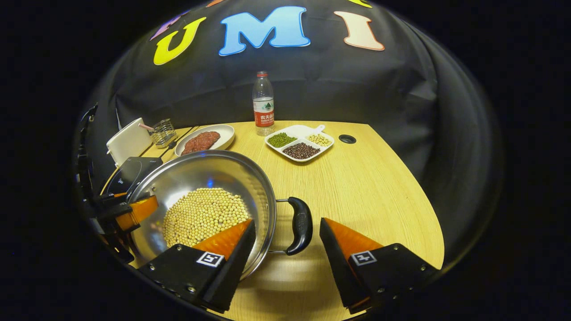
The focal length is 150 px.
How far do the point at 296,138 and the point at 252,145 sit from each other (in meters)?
0.131

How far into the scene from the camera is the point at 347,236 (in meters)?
0.103

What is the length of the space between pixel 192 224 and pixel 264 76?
17.14 inches

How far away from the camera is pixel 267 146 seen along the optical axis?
0.400m

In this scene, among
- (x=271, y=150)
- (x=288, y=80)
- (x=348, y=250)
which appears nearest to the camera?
(x=348, y=250)

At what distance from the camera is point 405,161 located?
1.777 feet

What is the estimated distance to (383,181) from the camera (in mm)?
262

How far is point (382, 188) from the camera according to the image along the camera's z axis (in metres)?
0.246

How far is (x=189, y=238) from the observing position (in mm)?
153

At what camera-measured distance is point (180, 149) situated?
374 mm

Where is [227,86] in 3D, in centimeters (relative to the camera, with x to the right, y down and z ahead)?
(-23.8, -35.3, 46.2)

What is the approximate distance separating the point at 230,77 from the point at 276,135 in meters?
0.345

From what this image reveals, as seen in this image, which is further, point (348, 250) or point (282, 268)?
point (282, 268)

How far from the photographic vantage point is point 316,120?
0.537 metres

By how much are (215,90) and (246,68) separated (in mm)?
165

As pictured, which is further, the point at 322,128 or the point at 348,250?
the point at 322,128

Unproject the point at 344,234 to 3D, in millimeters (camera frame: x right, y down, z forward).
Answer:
(52, 72, 107)

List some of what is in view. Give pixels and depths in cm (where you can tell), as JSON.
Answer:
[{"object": "table", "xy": [379, 187], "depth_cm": 25.0}, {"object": "divided bean dish", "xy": [299, 145], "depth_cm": 37.2}, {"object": "water bottle", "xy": [263, 104]}]
